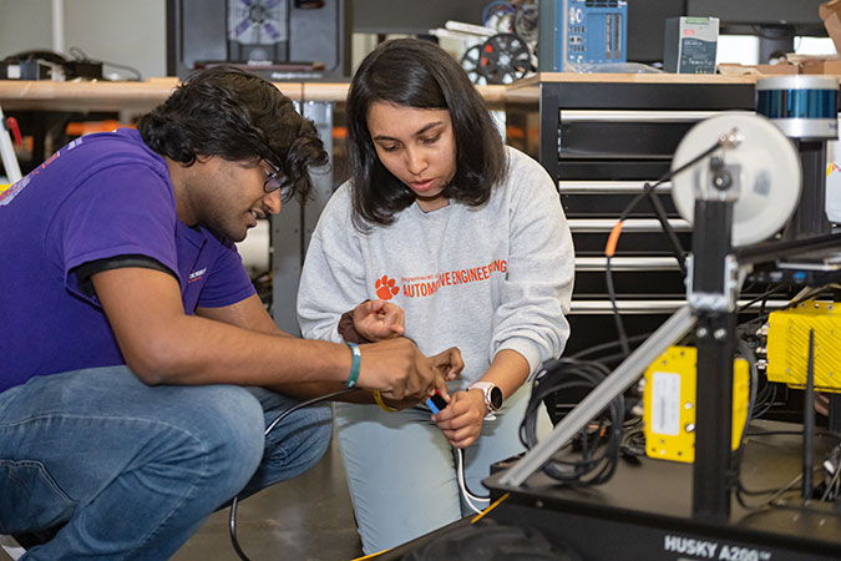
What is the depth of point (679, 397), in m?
1.066
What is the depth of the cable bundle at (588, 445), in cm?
113.2
